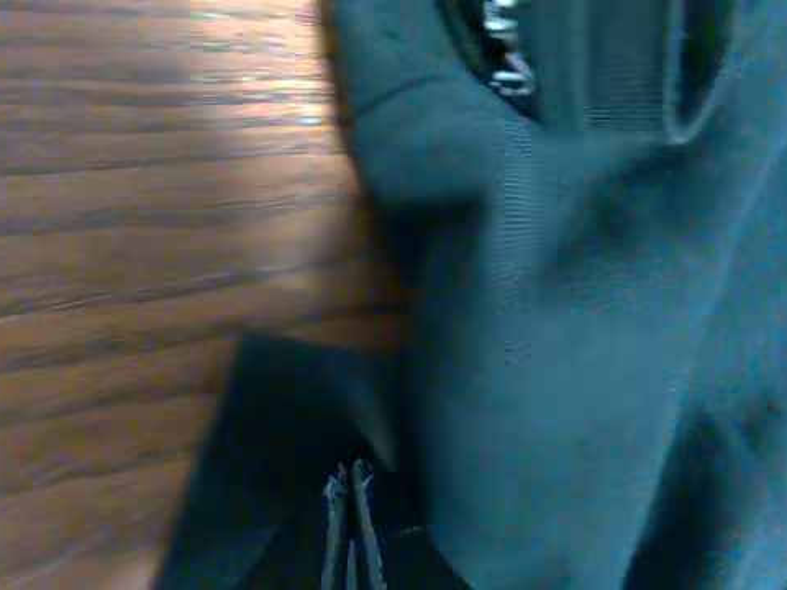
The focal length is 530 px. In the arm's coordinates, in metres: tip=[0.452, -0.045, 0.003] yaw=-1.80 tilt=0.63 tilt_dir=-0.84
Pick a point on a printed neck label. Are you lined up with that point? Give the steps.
Printed neck label: at (504, 40)
Going straight down, the gripper lands at: (323, 467)
Offset right in the picture ≈ 0.031 m
Offset up in the picture ≈ 0.086 m
Picture right, in the arm's axes = (cos(yaw), sin(yaw)) = (cos(-1.80), sin(-1.80)) = (-0.227, -0.974)
Picture up, in the arm's axes = (-sin(yaw), cos(yaw)) = (0.974, -0.227)
Move = offset right * picture right + offset up * picture up = 0.031 * (-0.227, -0.974) + 0.086 * (0.974, -0.227) = (0.077, -0.050) m
Goal = tip + move = (0.452, -0.045) + (0.077, -0.050) = (0.529, -0.095) m
Distance to move = sqrt(0.077^2 + (-0.050)^2) = 0.092 m
Lined up (within 0.02 m)? 0.092 >= 0.02, so no
